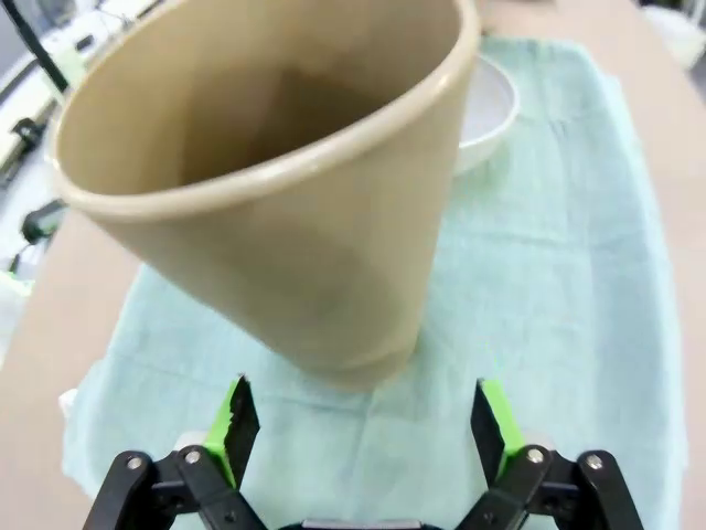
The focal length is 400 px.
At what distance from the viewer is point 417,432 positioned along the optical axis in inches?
6.88

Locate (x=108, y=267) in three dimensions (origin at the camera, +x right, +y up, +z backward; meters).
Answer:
(-0.183, 0.005, -0.255)

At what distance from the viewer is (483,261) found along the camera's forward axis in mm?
211

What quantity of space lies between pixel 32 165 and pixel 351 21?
0.864 metres

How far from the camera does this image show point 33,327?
242 mm

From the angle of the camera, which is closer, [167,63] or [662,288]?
[167,63]

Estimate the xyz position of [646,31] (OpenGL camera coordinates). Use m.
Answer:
(0.355, 0.298, -0.332)

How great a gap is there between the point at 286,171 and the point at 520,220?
19.9 cm

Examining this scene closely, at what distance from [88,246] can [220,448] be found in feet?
0.845

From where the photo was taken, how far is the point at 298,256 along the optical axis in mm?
68

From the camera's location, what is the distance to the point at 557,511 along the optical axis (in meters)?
0.084

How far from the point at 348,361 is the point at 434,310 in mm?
80

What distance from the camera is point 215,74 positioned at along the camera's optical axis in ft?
0.332

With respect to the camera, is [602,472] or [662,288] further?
[662,288]

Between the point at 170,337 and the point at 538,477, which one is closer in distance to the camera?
the point at 538,477

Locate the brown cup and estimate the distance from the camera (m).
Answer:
(277, 188), 0.052 m

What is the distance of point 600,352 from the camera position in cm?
17.6

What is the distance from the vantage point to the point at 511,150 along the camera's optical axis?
0.805 ft
